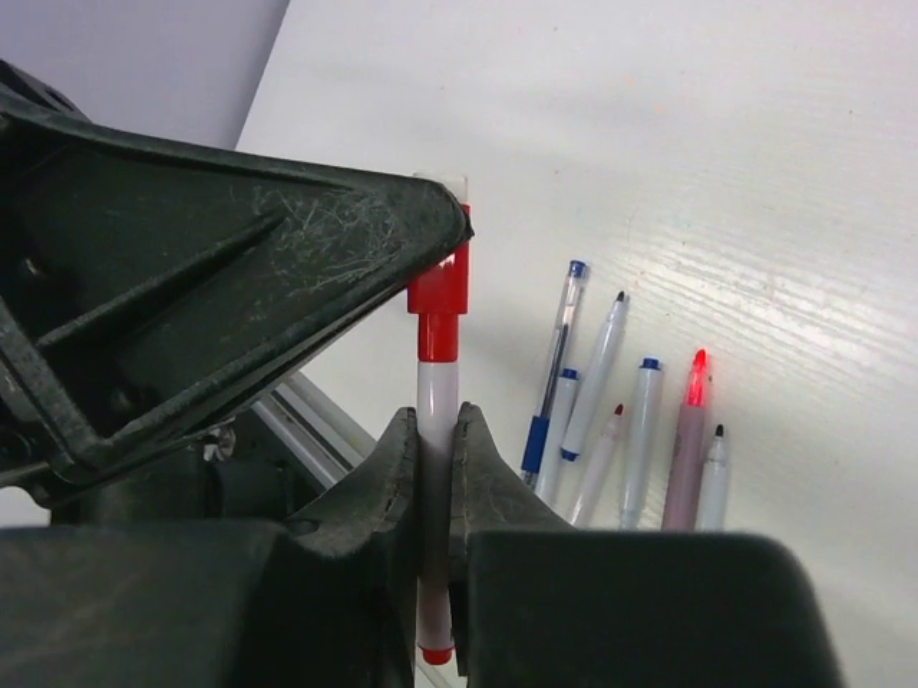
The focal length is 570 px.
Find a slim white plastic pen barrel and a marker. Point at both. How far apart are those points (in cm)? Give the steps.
Slim white plastic pen barrel: at (610, 336), depth: about 27.7 cm
Marker: at (600, 457), depth: about 27.3 cm
Difference in the image plane: about 5.9 cm
Depth difference = 27.7 - 27.3 = 0.4 cm
Distance = sqrt(difference in the image plane^2 + depth difference^2) = sqrt(5.9^2 + 0.4^2) = 5.9 cm
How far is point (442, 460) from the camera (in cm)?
11.6
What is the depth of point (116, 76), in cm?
48.1
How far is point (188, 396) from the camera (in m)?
0.102
